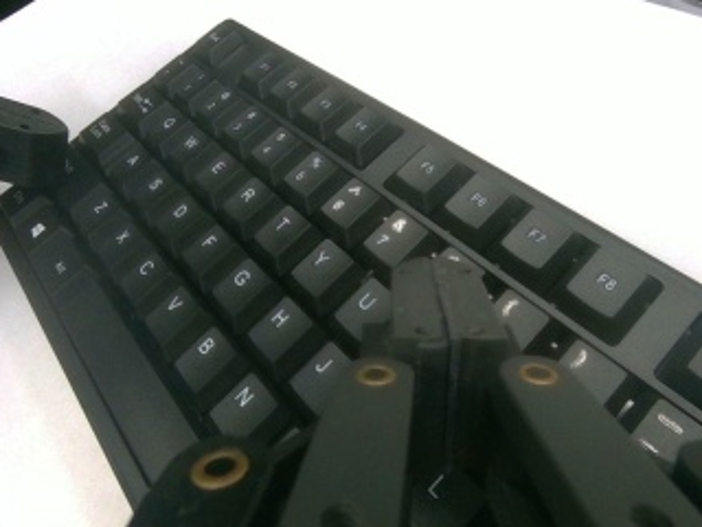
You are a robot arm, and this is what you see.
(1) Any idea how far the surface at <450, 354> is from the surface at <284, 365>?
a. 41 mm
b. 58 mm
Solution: b. 58 mm
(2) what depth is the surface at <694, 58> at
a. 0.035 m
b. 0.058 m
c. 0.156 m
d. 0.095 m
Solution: c. 0.156 m
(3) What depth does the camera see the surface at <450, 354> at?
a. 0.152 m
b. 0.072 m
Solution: b. 0.072 m
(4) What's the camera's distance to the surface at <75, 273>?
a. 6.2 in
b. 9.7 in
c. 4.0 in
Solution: a. 6.2 in
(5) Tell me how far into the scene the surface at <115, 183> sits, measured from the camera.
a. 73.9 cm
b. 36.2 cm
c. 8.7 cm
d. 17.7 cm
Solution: d. 17.7 cm
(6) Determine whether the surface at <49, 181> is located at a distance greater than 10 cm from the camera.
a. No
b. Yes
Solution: b. Yes
